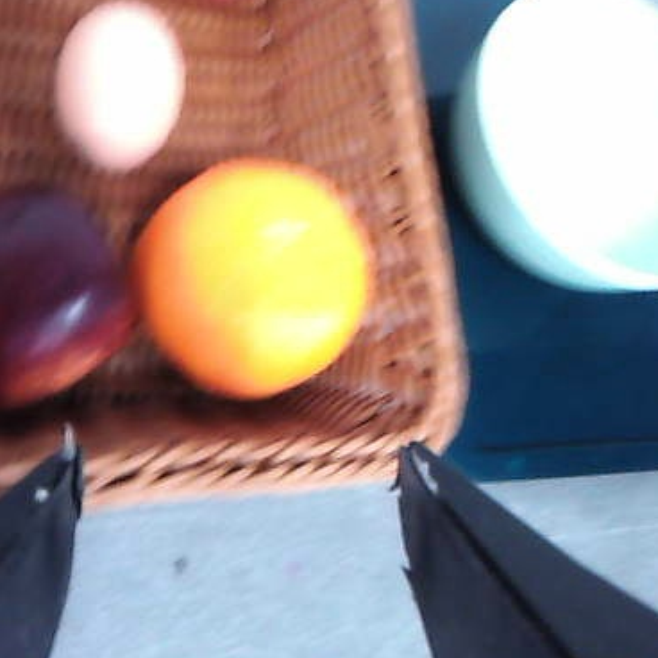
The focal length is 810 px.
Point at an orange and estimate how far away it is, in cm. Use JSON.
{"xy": [251, 258], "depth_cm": 24.9}
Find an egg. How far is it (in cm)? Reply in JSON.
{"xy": [120, 74], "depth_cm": 27.6}
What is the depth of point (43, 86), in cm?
30.6
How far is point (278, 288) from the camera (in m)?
0.25
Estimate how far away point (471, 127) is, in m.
0.33
